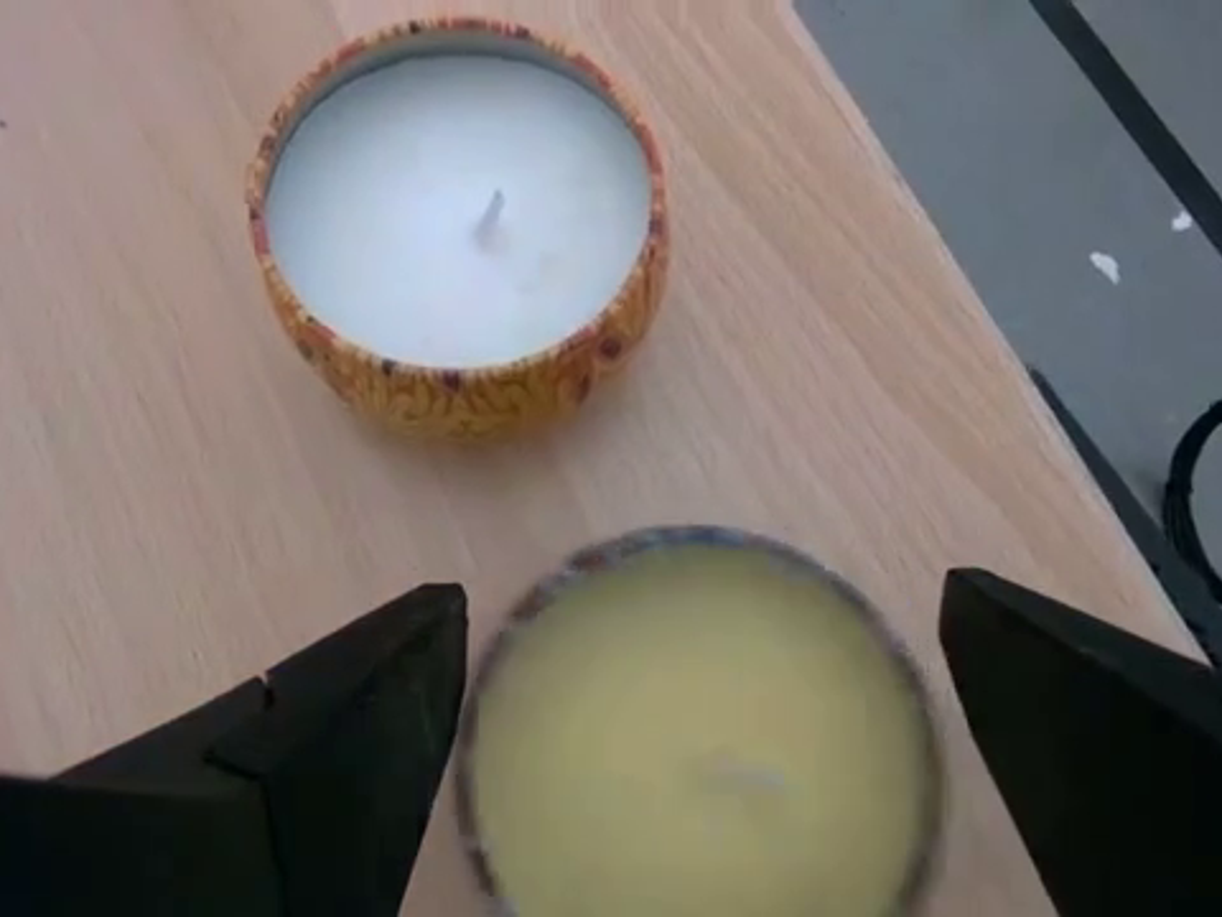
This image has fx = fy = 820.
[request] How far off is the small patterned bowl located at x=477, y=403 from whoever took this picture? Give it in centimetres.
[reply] 11.5 centimetres
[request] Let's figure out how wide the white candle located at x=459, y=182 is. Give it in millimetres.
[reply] 54 millimetres
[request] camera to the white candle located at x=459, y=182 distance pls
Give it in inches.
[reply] 4.7 inches
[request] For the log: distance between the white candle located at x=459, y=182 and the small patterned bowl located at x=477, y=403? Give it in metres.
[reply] 0.033 metres
